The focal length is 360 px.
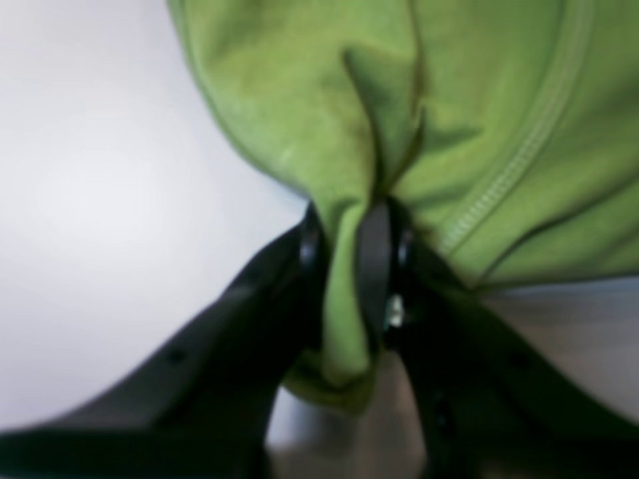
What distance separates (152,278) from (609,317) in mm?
160

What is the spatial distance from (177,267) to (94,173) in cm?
3.9

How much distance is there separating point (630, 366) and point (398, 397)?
0.088 m

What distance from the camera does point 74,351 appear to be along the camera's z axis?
4.81 inches

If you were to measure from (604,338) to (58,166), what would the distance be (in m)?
0.195

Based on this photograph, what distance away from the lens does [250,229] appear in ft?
0.400

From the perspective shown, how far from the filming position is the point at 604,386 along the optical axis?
0.403ft

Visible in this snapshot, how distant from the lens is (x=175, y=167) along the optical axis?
121mm

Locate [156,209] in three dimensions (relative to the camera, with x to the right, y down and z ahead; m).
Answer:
(-0.052, -0.009, 0.121)

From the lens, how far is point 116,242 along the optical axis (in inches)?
4.77

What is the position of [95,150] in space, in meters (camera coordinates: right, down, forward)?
(-0.070, -0.028, 0.120)

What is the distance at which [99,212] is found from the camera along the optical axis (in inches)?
4.76

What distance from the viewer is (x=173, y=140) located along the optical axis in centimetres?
12.1

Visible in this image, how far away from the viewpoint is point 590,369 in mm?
123

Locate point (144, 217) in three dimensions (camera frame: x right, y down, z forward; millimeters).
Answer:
(-56, -7, 121)

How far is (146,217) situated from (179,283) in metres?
0.024

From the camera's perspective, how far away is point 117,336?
0.122 m
